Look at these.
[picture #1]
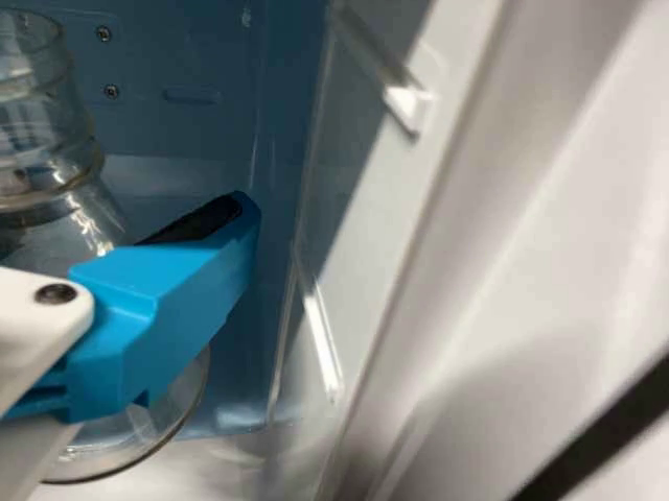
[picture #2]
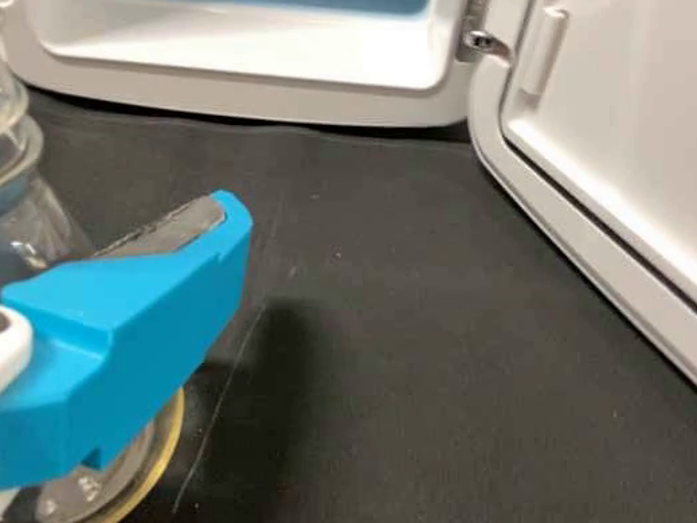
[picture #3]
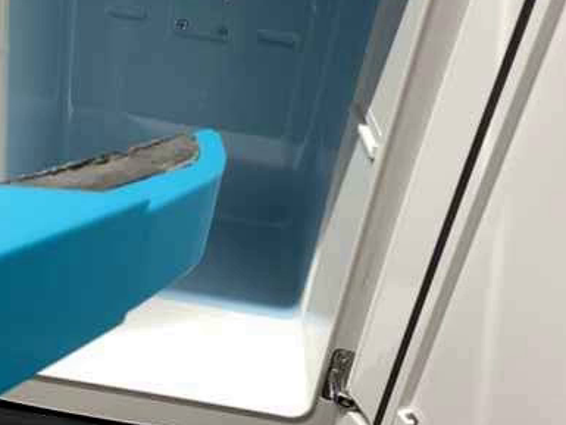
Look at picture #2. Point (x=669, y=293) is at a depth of 8.2 inches.
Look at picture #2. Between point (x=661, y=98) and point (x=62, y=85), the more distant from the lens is point (x=62, y=85).
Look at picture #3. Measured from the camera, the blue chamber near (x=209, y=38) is 16.1 inches away.
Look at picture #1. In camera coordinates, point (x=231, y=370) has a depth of 12.9 inches.
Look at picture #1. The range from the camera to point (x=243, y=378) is 12.7 inches.
